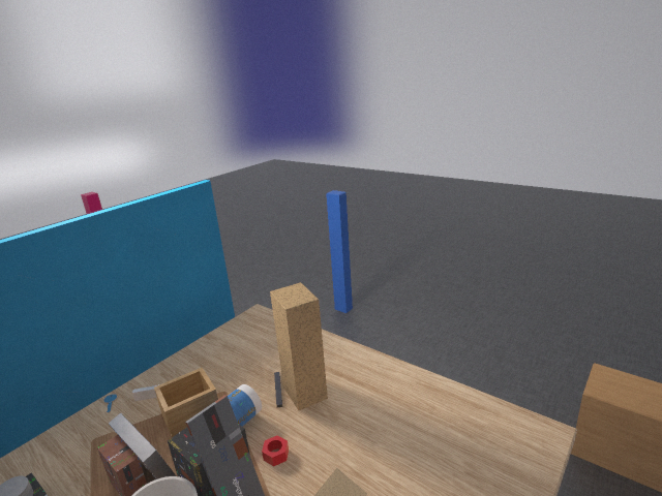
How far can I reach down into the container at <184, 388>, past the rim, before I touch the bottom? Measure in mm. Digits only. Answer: 55
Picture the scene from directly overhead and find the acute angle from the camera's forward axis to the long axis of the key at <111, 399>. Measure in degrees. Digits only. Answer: 9
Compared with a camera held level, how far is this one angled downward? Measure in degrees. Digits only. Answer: 23
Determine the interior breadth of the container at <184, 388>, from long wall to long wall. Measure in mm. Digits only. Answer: 61
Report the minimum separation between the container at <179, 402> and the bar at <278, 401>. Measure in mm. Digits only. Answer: 102
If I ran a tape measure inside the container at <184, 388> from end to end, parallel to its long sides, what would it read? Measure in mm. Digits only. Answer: 75
